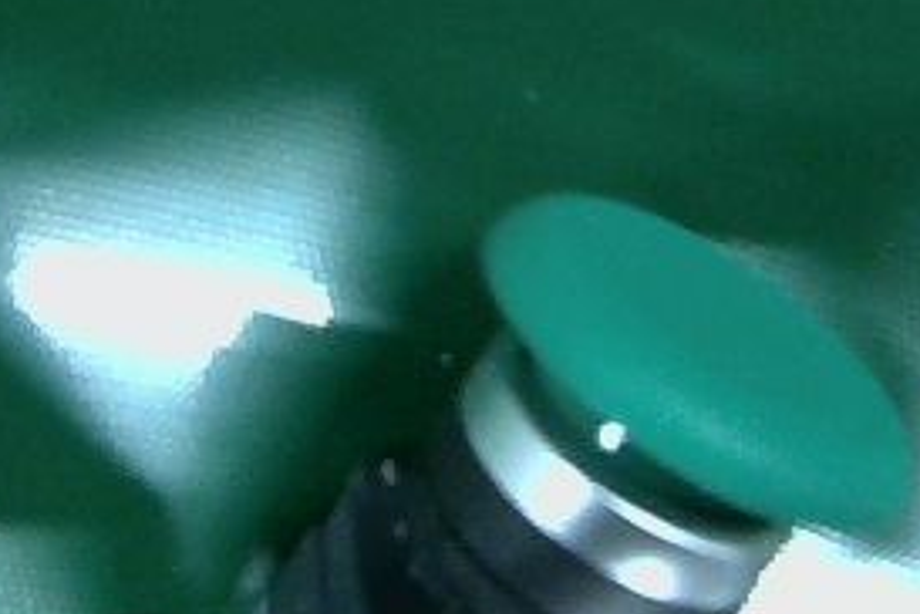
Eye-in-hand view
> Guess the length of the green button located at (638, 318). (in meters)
0.040m or so.
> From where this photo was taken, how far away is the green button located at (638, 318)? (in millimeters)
Depth: 127mm.
